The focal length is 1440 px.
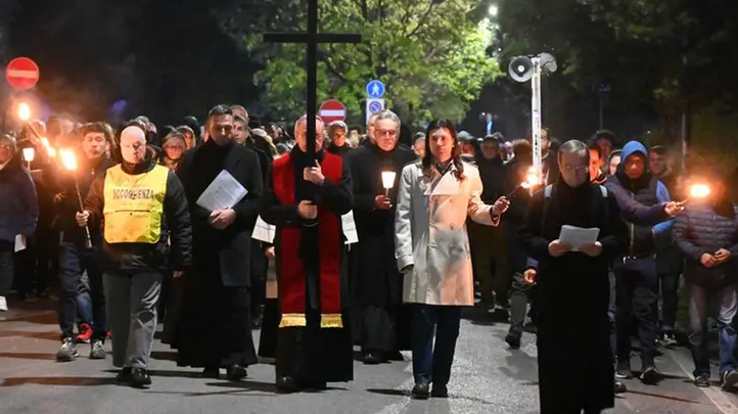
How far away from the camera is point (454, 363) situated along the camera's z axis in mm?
12808

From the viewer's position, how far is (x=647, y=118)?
43393 millimetres

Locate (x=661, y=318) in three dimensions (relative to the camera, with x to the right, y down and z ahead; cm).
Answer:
(317, 121, 1550)

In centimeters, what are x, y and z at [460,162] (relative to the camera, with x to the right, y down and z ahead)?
(68, -33, 1064)

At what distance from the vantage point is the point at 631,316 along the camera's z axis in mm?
12401

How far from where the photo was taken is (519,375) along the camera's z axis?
1220cm

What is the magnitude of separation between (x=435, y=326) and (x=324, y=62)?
31881 millimetres

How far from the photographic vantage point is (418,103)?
4348 cm

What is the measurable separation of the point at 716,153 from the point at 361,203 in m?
9.33

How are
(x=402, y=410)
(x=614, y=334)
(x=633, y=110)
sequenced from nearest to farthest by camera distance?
1. (x=402, y=410)
2. (x=614, y=334)
3. (x=633, y=110)

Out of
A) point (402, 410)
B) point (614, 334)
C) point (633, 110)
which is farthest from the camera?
point (633, 110)

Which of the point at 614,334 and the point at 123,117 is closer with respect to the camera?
the point at 614,334

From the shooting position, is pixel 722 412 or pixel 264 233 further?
pixel 264 233

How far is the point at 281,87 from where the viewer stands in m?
43.0

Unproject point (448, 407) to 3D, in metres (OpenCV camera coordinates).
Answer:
(0.56, 1.42, 10.17)

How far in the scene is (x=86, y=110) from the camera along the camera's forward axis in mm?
40634

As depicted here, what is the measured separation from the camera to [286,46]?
4414cm

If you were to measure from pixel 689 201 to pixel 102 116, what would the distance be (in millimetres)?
31858

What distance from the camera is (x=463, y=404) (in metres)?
10.3

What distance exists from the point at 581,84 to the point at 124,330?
75.2ft

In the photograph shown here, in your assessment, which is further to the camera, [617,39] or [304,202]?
[617,39]

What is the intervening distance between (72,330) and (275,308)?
6.52 feet

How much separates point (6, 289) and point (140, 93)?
1132 inches
